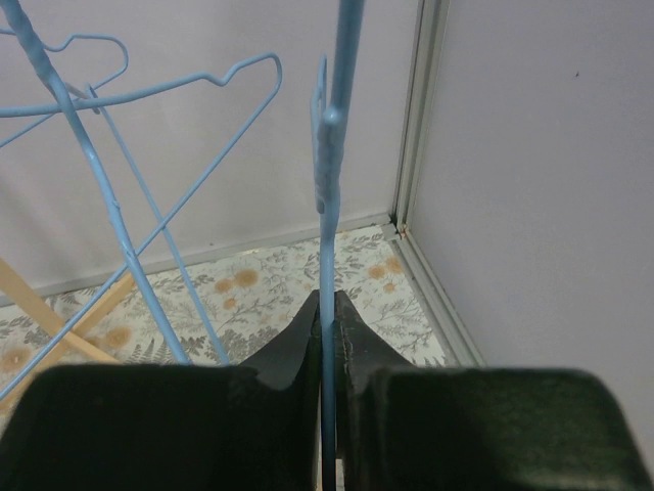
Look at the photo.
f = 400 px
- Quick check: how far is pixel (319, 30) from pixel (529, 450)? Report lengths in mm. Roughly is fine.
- ~572 mm.
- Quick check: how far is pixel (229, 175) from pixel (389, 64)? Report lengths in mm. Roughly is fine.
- ~295 mm.
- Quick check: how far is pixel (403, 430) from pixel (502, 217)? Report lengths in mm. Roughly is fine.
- ~508 mm.
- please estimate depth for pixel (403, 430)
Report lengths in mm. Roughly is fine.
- ~31 mm.
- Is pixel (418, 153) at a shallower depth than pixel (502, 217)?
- No.
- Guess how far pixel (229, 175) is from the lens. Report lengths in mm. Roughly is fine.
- ~638 mm.
